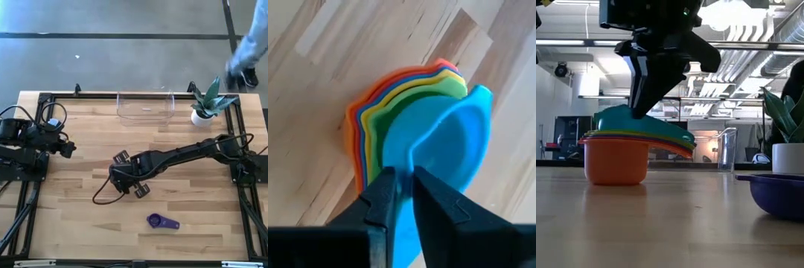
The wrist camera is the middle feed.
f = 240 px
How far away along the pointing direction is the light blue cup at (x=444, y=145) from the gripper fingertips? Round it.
Approx. 3 cm.
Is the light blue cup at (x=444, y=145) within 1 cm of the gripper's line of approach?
No.
